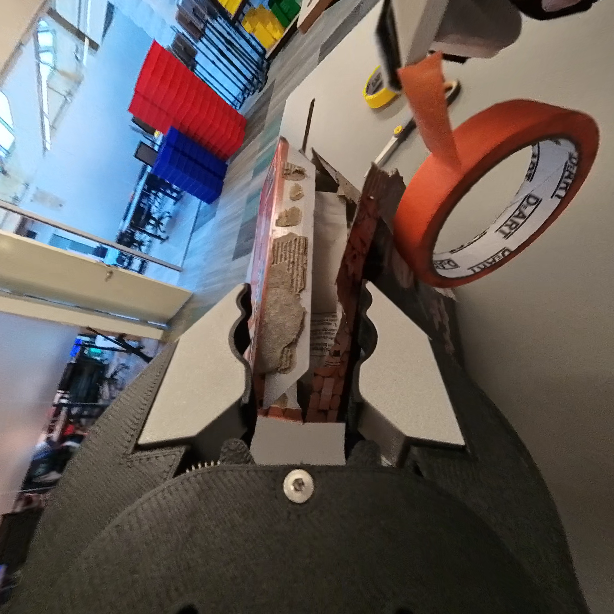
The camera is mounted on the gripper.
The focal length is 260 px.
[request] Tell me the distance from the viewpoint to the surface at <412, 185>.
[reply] Approximately 0.127 m
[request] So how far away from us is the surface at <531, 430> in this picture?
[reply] Approximately 0.254 m
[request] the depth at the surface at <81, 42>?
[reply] Approximately 3.575 m
